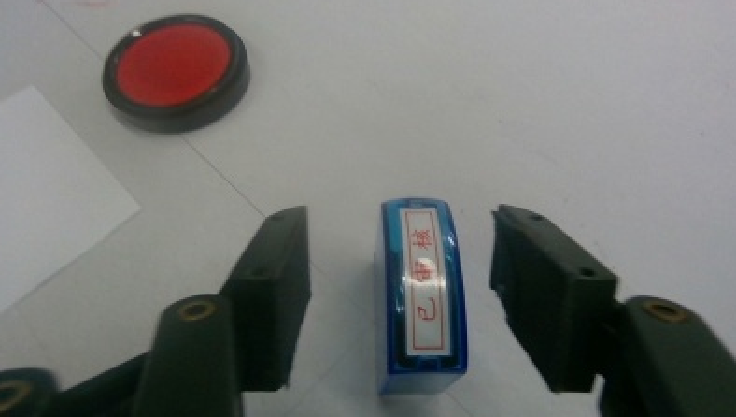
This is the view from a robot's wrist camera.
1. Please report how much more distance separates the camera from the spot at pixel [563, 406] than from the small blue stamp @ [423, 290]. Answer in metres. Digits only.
0.039
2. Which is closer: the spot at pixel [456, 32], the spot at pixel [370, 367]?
spot at pixel [370, 367]
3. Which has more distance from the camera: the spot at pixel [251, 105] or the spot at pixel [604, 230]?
spot at pixel [251, 105]
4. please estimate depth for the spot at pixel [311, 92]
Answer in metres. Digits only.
0.204
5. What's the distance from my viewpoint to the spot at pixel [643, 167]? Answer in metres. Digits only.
0.184
